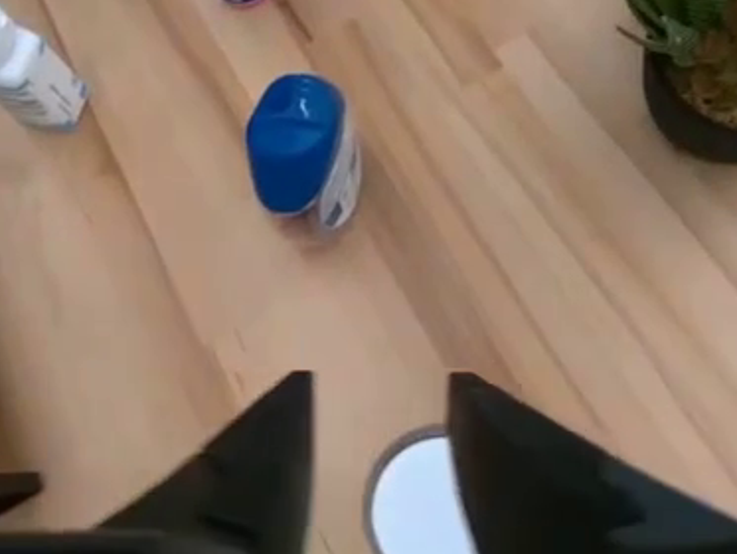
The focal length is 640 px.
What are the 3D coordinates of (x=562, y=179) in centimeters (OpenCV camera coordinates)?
(10.6, -5.4, 36.4)

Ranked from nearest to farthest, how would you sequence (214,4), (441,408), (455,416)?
1. (455,416)
2. (441,408)
3. (214,4)

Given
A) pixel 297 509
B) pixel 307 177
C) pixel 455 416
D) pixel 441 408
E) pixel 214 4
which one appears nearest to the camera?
pixel 297 509

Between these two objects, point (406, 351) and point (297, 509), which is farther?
point (406, 351)

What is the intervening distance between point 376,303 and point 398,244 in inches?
1.42

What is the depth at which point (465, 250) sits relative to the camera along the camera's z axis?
1.175ft

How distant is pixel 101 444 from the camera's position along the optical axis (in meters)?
0.349

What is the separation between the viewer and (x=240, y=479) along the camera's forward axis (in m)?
0.067

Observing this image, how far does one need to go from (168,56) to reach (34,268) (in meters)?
0.163

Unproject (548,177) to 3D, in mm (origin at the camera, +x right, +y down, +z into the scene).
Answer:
(99, -55, 365)

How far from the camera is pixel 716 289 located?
0.337m

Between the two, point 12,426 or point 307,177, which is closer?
point 307,177

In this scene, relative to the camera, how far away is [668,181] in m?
0.357

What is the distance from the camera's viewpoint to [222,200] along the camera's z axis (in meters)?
0.385

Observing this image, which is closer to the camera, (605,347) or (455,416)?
(455,416)

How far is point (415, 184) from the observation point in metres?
0.372

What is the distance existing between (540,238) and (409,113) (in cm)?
10.7

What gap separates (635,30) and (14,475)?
42.5cm

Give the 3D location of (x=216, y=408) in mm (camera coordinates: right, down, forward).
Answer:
(-84, 72, 347)

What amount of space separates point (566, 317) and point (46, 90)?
1.077 feet

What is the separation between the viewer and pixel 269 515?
64 millimetres

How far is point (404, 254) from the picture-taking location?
14.22 inches

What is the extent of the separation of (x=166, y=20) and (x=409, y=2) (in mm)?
163
